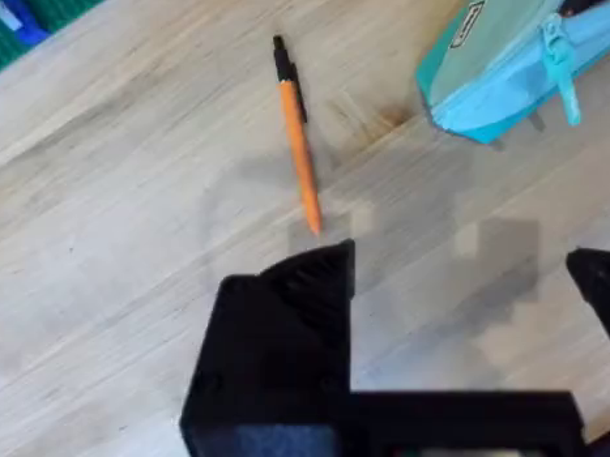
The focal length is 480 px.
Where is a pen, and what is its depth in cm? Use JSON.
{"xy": [288, 73], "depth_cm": 34.7}
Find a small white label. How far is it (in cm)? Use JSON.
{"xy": [7, 15], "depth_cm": 32.8}
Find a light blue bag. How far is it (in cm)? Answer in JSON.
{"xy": [511, 52], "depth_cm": 26.7}
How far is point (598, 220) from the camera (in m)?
0.36
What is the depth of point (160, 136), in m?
0.35
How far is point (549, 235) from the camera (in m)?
0.36
